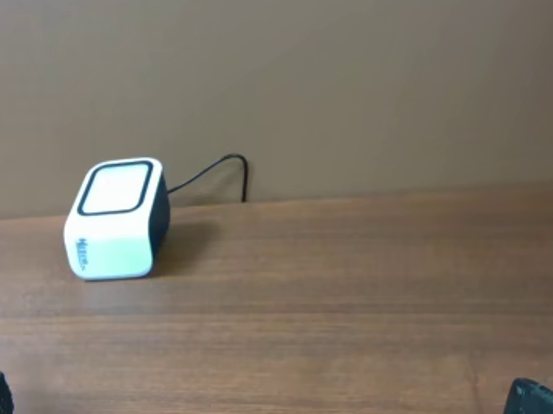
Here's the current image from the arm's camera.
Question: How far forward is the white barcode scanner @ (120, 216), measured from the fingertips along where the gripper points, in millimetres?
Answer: 384

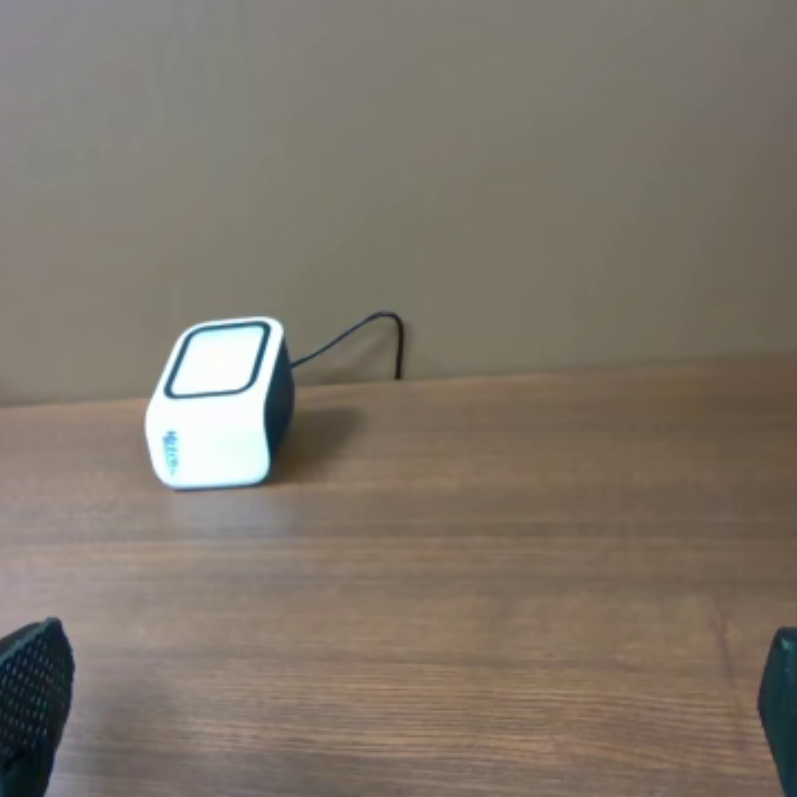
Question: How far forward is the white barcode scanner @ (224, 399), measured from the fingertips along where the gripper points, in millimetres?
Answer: 384

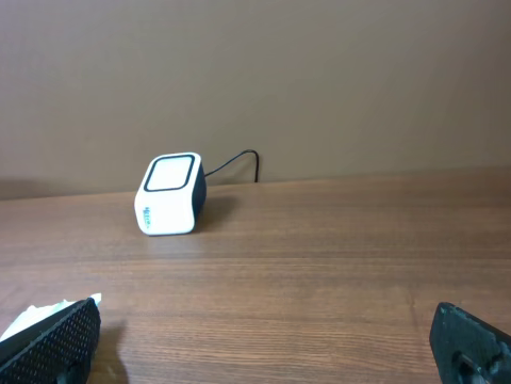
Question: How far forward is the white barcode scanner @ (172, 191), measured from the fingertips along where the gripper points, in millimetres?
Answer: 386

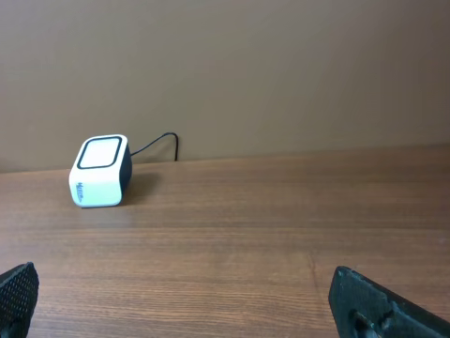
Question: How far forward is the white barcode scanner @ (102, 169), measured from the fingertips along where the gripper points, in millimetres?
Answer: 385

